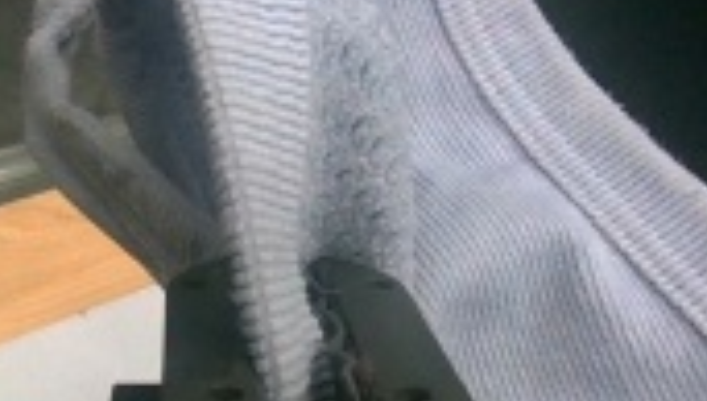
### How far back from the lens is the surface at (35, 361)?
369 mm

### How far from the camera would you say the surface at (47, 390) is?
361 mm

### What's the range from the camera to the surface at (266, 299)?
92 mm

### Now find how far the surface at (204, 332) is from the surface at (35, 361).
307 mm

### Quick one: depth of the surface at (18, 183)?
1309 mm

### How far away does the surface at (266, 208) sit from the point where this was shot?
96 mm

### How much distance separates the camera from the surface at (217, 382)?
83 mm

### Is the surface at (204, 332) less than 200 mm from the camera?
yes

